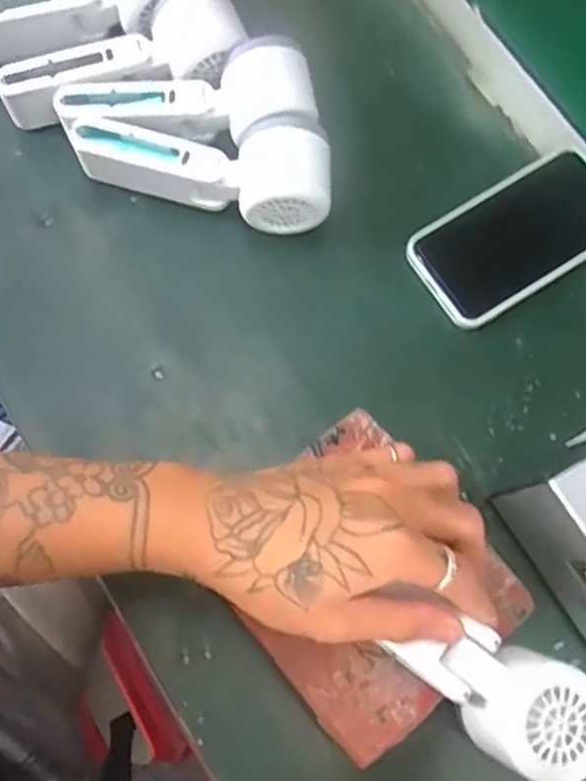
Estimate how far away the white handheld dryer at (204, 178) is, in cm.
44.0
